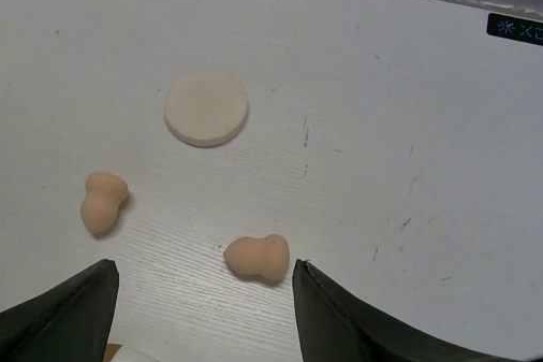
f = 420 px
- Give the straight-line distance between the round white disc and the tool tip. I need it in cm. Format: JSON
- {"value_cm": 32.0}
